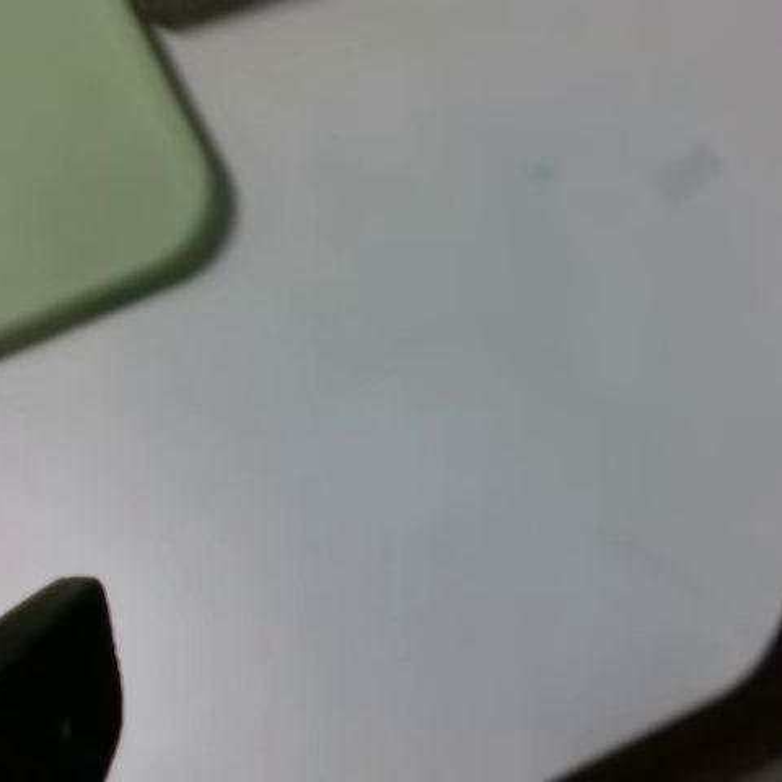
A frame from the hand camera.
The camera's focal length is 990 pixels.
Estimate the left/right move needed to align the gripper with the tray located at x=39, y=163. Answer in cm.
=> Left: 15.1 cm.
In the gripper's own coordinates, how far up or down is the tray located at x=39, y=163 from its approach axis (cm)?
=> Up: 1.5 cm.
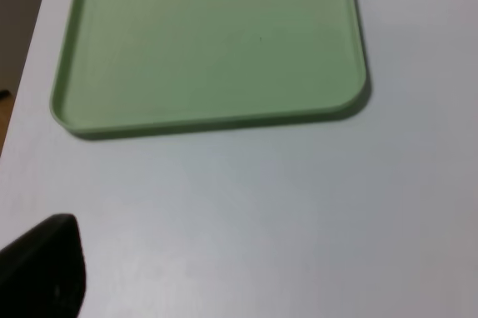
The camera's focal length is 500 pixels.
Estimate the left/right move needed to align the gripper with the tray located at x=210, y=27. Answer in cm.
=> Left: 4.9 cm.
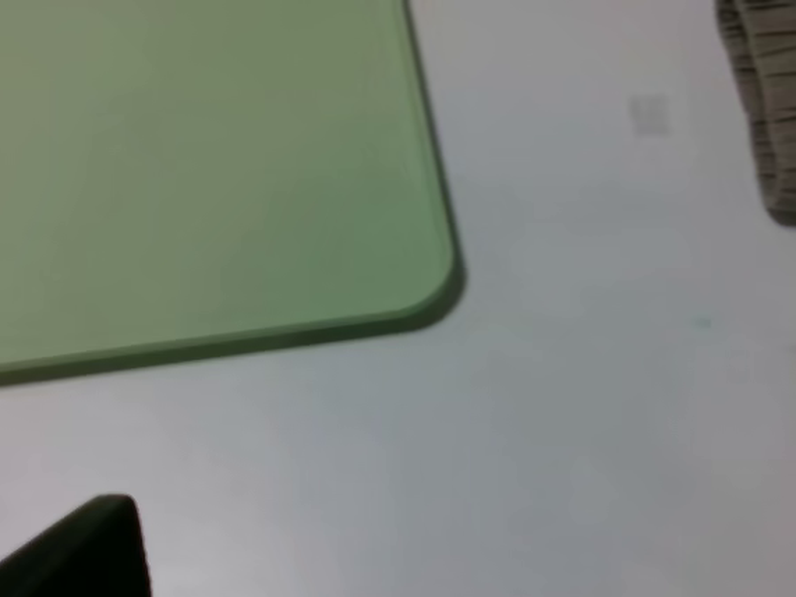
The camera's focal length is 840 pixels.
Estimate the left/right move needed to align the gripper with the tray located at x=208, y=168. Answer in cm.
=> Left: 12.7 cm.
